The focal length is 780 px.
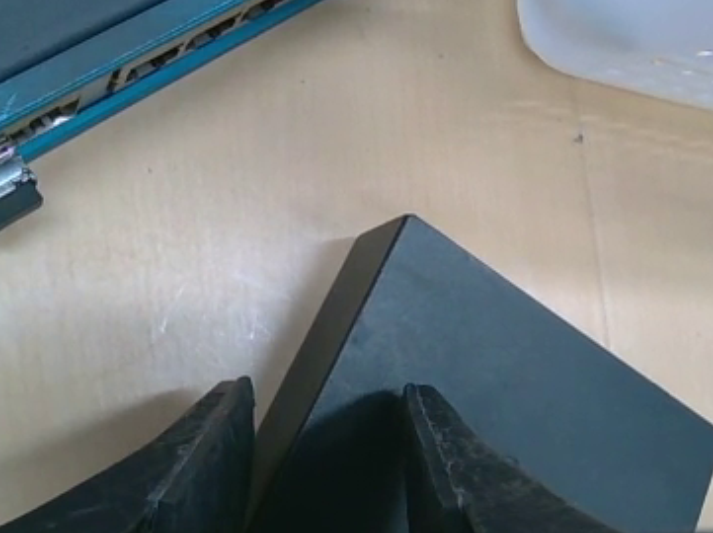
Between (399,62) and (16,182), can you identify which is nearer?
(16,182)

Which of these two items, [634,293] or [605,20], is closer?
[605,20]

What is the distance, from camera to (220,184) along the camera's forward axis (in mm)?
166

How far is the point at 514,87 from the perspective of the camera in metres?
0.20

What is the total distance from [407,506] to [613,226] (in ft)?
0.35

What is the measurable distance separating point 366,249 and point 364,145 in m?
0.03

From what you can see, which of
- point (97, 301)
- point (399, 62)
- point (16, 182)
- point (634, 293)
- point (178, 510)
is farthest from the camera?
point (634, 293)

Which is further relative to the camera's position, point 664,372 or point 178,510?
point 664,372

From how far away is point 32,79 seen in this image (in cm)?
11.3

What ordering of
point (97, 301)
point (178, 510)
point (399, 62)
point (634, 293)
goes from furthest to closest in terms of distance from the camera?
1. point (634, 293)
2. point (399, 62)
3. point (97, 301)
4. point (178, 510)

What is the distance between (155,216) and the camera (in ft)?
0.52

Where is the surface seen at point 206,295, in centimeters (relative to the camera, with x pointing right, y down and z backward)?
(-3.1, 0.6, -16.1)

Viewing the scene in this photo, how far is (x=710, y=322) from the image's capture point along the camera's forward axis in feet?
0.72

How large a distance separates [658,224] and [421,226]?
3.64 inches

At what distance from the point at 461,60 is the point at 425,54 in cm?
1.0

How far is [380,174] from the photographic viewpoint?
0.18m

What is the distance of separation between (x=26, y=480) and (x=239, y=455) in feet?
0.14

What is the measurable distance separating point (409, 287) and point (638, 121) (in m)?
0.10

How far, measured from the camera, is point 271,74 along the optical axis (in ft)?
0.57

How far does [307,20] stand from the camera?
18.1cm

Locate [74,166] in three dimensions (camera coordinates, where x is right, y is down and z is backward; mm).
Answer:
(-56, -20, -154)

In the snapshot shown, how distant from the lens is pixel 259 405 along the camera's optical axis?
6.35 inches

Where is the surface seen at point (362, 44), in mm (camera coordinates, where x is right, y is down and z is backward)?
(1, -52, -186)
